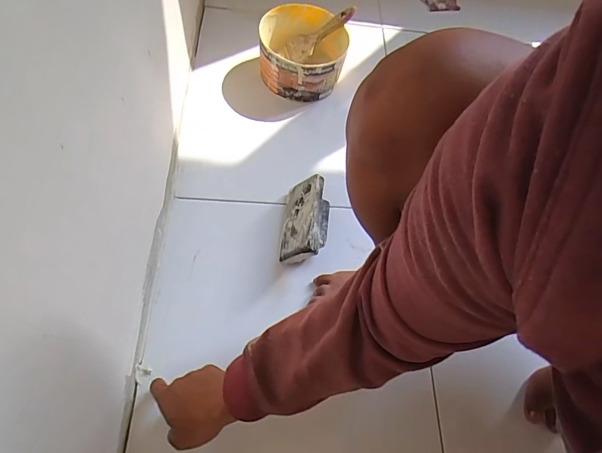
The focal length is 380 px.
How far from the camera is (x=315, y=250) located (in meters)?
0.56

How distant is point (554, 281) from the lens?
137mm

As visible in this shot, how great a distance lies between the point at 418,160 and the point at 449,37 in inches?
3.19

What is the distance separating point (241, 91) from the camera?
772 mm

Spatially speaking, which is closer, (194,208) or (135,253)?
(135,253)

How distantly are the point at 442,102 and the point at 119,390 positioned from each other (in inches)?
18.93

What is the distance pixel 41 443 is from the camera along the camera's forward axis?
16.85 inches

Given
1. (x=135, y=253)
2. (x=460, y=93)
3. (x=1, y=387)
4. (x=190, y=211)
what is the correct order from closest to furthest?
(x=460, y=93), (x=1, y=387), (x=135, y=253), (x=190, y=211)

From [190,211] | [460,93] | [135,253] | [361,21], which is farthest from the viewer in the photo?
[361,21]

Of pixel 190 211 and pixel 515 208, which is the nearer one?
pixel 515 208

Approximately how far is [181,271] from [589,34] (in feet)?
1.82

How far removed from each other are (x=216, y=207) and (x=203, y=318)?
18.2cm

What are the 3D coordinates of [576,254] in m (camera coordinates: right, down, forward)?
(0.092, 0.009, 0.128)

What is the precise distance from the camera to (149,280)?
548 millimetres

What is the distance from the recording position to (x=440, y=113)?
229 mm

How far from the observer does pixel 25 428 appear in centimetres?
42.4

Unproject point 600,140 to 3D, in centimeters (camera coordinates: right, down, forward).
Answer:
(9.3, -2.7, 11.8)

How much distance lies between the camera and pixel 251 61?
2.567 ft

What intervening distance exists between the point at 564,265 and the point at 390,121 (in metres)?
0.14

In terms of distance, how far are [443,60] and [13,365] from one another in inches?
20.38

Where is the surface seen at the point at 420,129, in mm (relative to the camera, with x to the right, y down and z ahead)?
(74, -60, 237)

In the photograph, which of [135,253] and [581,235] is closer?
[581,235]

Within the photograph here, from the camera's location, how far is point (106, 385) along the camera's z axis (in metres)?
0.47
